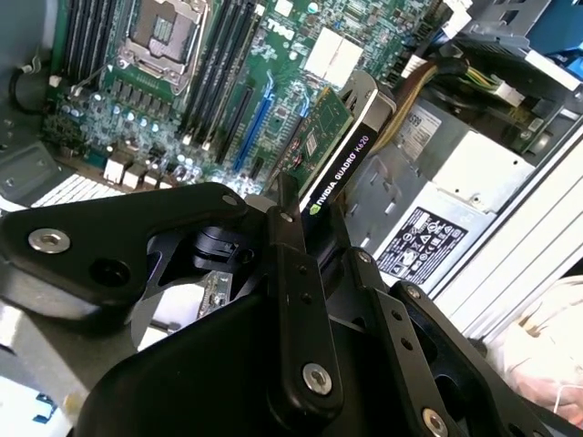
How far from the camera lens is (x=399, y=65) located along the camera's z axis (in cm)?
35.0

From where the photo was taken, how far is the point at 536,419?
81 mm

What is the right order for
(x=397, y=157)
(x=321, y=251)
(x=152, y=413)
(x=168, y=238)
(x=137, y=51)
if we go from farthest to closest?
(x=137, y=51) > (x=397, y=157) > (x=321, y=251) > (x=168, y=238) > (x=152, y=413)

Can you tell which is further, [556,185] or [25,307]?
[556,185]

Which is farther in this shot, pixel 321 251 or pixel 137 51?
pixel 137 51

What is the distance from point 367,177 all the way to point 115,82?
27.0 cm

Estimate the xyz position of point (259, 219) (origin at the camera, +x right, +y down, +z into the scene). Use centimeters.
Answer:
(-1.0, 0.1, 11.7)

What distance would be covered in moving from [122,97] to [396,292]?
0.360m

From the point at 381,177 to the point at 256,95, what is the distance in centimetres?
15.2

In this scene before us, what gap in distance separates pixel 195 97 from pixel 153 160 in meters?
0.087

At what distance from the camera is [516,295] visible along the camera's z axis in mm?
539

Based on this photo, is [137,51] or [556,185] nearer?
[137,51]

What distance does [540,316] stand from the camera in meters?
0.864

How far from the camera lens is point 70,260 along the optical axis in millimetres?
63

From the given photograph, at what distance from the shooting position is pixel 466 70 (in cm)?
29.8

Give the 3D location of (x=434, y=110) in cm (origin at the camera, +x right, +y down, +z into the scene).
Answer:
(12.1, -9.0, 29.9)

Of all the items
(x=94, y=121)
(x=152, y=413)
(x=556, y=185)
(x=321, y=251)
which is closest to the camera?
(x=152, y=413)

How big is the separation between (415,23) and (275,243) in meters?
0.328

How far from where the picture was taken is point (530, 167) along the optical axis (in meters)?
0.257

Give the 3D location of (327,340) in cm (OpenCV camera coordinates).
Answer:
(0.8, 2.5, 7.3)

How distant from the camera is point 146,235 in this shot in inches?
3.08

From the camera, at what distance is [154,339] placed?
540mm

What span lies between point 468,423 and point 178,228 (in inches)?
3.28
